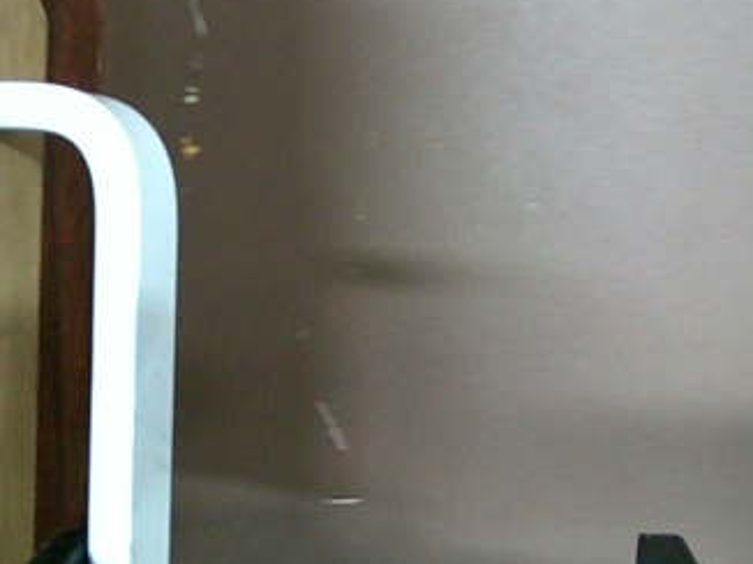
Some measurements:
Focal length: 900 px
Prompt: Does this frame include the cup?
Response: No

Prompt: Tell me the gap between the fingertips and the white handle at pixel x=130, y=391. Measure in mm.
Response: 57 mm

